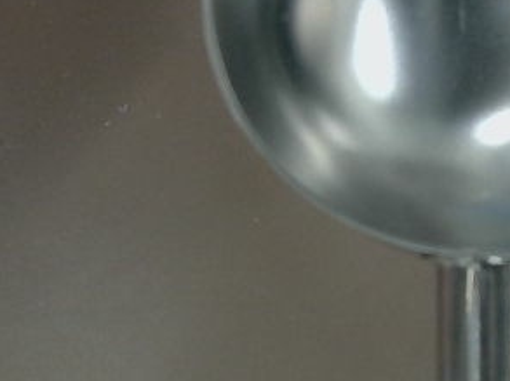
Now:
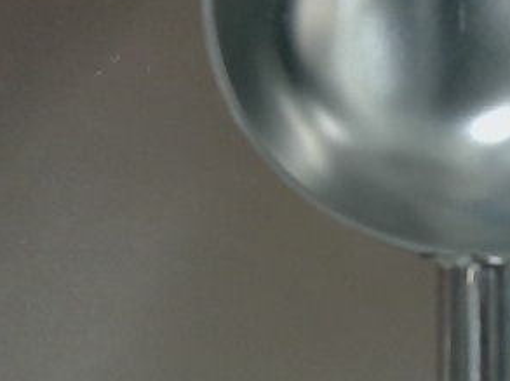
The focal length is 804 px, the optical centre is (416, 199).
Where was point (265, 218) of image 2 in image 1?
[288, 259]
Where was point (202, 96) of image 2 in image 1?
[215, 139]
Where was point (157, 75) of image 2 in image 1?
[167, 121]
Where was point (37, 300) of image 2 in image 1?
[58, 363]
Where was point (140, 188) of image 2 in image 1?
[157, 239]
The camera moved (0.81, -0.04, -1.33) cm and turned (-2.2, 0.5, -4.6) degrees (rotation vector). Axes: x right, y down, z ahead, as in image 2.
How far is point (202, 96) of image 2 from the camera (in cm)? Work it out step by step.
In image 1: (215, 139)
Lens distortion: small
With the camera's turn undone = (215, 139) rotated by (2.2, -0.5, 4.6) degrees = (213, 91)
Shift in x = 213 - 202 = 11 px
Pixels from centre = 213 - 416 = -203 px
Depth = (focal length × move right - pixels from centre × move ahead) / shift = (804 × 0.81 - (-203) × (-1.33)) / 11 = (651.24 - 269.99) / 11 = 381.25 / 11 = 34.7 cm
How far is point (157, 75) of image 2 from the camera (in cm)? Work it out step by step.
In image 1: (167, 121)
Lens distortion: small
With the camera's turn undone = (167, 121) rotated by (2.2, -0.5, 4.6) degrees = (166, 69)
Shift in x = 166 - 157 = 9 px, too small to triangulate
Estimated depth ≈ 34.1 cm
